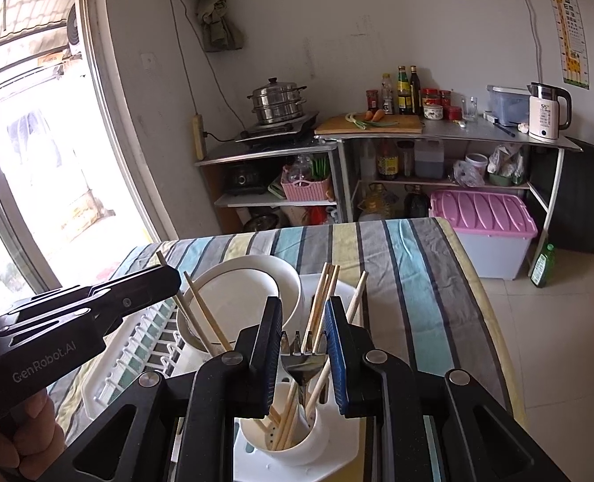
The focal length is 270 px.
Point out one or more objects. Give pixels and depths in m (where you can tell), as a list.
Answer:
- plate (249, 290): 0.336 m
- chopsticks (325, 294)
- white cup (285, 436): 0.175 m

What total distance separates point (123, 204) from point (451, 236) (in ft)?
4.77

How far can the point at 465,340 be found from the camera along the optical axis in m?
0.27

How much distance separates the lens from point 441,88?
109.3 cm

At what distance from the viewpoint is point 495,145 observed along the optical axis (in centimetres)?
108.7

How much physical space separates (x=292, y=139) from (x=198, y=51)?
784 mm

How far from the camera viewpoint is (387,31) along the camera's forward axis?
3.366 ft

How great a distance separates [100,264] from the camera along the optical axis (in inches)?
82.94

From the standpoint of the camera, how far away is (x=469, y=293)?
12.66 inches

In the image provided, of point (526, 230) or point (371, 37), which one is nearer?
point (526, 230)

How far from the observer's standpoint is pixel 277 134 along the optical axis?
1119mm

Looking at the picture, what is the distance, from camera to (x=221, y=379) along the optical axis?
0.07 metres

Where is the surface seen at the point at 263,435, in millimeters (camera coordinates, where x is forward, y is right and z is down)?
(182, -28, 160)

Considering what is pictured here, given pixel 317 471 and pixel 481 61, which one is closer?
pixel 317 471

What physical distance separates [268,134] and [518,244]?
1.24 m

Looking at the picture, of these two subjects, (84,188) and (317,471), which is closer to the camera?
(317,471)

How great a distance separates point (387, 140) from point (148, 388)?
1391 millimetres

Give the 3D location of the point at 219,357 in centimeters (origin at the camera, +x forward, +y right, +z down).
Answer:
(7.9, -2.5, 3.7)
